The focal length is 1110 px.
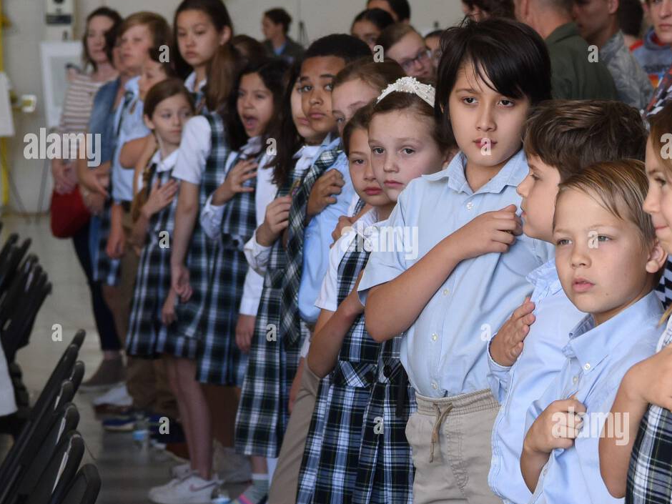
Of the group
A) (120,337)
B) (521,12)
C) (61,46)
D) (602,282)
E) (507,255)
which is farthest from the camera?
(61,46)

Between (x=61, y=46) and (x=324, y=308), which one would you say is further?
(x=61, y=46)

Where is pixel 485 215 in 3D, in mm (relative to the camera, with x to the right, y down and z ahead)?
(242, -59, 1792)

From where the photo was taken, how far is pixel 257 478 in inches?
138

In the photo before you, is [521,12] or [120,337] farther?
[120,337]

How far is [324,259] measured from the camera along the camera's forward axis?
2765mm

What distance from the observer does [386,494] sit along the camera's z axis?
2.18 meters

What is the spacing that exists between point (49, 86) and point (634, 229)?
1004 centimetres

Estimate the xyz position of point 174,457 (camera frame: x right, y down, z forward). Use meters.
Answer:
(-0.61, 0.77, 4.19)

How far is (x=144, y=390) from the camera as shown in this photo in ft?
15.4

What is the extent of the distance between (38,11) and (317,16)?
9.05ft

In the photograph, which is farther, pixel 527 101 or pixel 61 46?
pixel 61 46

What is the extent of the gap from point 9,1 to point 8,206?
2033mm

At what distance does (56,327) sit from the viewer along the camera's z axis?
548 centimetres

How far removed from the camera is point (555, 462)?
58.1 inches

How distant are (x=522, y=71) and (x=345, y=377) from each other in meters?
0.76

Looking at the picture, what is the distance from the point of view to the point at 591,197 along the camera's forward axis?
1474 millimetres

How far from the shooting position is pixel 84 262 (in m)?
5.72

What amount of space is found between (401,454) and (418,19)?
919cm

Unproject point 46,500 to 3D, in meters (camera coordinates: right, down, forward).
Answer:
(-0.54, 0.47, 2.09)

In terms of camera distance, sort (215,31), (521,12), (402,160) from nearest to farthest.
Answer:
(402,160) → (521,12) → (215,31)

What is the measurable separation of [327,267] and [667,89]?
1.05m

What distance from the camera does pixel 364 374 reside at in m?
2.30
